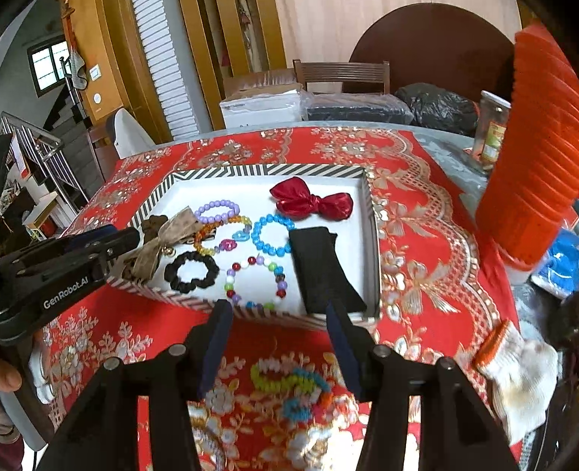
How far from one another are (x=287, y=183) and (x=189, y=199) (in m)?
0.173

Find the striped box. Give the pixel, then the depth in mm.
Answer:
[374, 252], 216 mm

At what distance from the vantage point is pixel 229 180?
363 millimetres

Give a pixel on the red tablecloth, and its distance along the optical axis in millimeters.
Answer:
[419,230], 263 millimeters

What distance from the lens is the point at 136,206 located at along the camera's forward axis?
1.265 feet

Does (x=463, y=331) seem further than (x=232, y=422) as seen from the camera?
Yes

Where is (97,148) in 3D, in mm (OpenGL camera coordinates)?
(-1151, 554, -964)

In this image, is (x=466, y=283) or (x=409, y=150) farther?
(x=409, y=150)

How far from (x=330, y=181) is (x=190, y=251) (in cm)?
21.8

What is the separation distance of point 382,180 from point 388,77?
2.323ft

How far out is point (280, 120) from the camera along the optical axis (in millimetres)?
652

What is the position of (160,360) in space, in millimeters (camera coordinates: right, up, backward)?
(-46, -44, -64)

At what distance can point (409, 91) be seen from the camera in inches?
23.51

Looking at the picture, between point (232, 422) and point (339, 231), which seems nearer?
point (232, 422)

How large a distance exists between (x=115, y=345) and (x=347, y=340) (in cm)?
25.9

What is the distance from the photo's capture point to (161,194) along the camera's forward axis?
34.6 centimetres

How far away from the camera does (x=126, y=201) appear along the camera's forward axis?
411mm

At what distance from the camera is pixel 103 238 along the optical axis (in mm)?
130

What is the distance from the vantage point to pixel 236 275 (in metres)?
0.243
